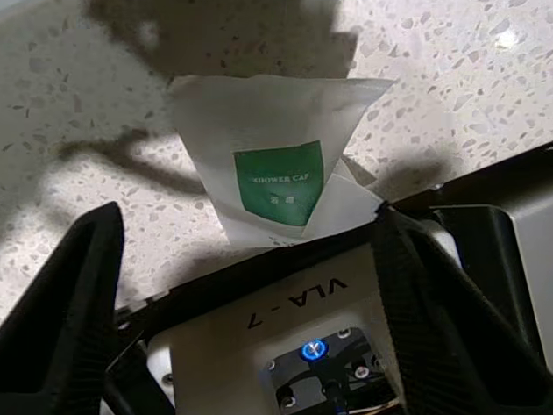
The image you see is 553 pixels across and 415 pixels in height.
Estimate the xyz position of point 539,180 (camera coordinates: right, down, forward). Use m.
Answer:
(0.145, -0.014, 0.340)

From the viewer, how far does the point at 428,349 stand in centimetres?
10.6

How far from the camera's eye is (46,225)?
20.9 centimetres

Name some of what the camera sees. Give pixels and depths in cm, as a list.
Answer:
- white panel (238, 404): 28.1 cm
- white packet (280, 154): 18.3 cm

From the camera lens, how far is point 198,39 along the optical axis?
0.188m

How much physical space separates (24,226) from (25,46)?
2.72 inches

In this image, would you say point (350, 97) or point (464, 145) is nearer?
point (350, 97)

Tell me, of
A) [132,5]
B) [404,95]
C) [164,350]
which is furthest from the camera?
[164,350]

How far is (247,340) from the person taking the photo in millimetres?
316

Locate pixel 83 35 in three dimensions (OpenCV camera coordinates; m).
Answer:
(-0.061, -0.054, 0.176)

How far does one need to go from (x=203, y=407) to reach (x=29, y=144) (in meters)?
0.166

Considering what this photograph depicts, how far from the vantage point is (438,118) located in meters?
0.233

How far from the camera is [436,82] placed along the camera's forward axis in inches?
8.80

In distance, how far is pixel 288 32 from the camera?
19.5 cm

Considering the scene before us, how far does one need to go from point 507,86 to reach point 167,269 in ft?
0.499

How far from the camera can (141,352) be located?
1.138 feet

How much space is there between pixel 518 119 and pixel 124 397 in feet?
0.880

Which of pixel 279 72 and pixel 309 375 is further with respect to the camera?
pixel 309 375
